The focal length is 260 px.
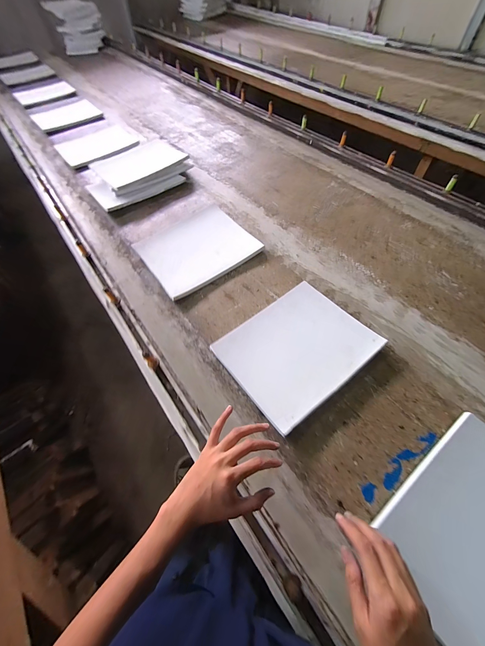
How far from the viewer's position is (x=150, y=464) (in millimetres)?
1194

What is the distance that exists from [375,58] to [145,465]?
2462 mm

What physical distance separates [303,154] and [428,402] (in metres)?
0.892

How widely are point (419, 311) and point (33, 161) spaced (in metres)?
1.348

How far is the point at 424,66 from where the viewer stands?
137.2cm

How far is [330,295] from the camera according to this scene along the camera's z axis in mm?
591

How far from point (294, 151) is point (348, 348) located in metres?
0.815

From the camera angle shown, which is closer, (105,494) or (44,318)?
(105,494)

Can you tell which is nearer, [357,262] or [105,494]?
[357,262]

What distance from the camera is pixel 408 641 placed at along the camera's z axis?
21.5 centimetres

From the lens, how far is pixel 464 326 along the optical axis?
52.5 centimetres

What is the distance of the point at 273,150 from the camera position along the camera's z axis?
965 mm

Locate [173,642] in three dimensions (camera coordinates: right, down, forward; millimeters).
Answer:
(-49, 227, 184)

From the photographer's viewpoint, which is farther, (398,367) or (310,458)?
(398,367)

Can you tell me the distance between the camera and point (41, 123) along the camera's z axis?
1158 millimetres

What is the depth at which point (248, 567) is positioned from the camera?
40.2 centimetres

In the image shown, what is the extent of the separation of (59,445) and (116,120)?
1402mm

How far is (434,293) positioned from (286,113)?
1.329 m

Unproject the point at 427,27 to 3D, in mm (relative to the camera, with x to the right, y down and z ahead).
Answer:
(1027, -1635, 1433)

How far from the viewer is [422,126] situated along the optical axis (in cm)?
98.1

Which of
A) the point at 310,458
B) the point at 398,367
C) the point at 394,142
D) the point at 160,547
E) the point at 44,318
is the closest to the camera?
the point at 160,547

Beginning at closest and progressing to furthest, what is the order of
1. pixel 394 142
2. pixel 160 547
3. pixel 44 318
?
pixel 160 547
pixel 394 142
pixel 44 318

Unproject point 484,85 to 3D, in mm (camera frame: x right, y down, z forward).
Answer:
(1165, -1142, 1244)
